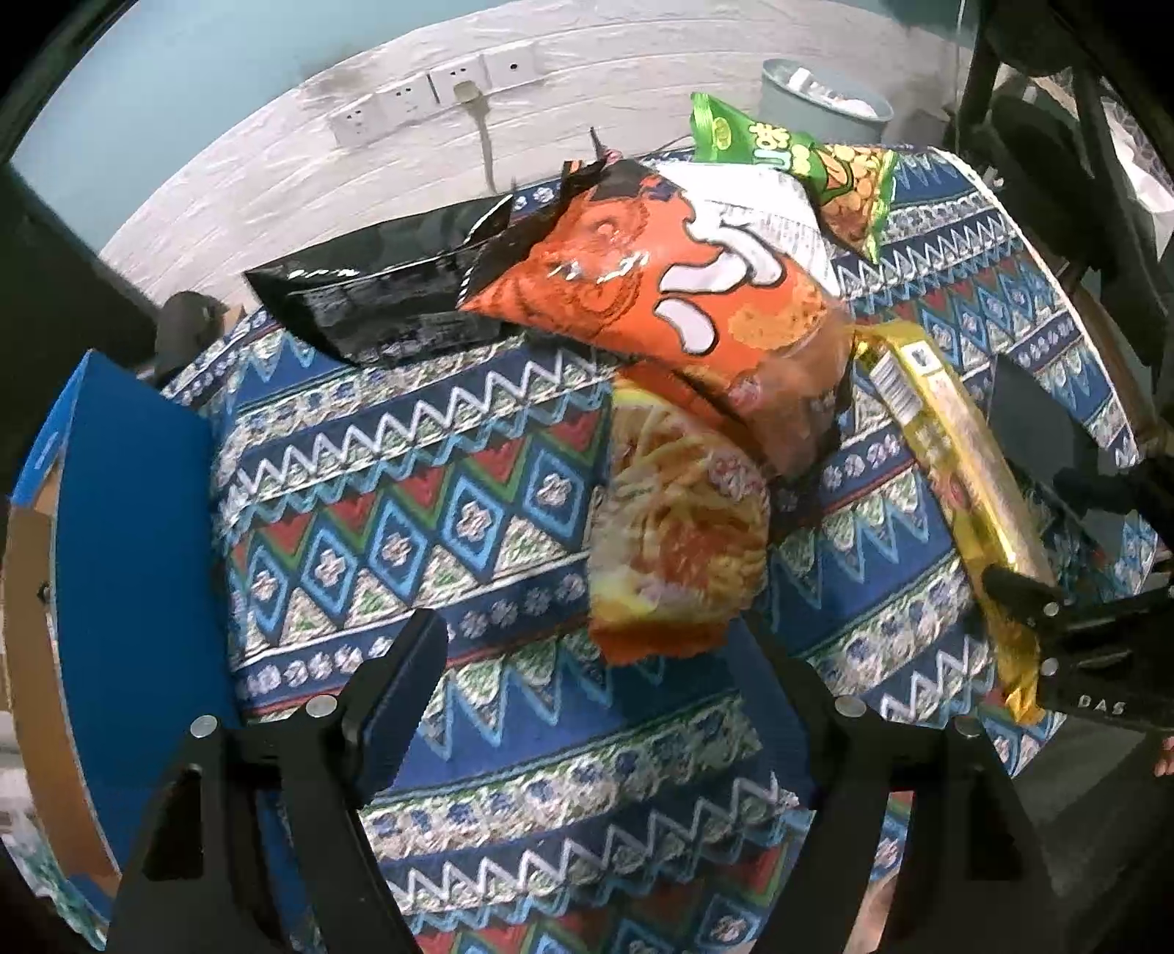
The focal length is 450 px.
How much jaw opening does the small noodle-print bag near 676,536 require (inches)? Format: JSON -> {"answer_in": 2.5}
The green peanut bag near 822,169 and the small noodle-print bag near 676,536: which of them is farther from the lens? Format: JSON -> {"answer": "green peanut bag"}
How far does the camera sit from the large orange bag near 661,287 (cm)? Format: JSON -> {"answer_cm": 13.2}
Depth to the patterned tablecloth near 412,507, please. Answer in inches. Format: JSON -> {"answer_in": 7.4}
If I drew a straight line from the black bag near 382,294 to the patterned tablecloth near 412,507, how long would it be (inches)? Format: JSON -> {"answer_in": 3.6}
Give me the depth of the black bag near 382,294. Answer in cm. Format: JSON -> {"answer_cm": 14.8}
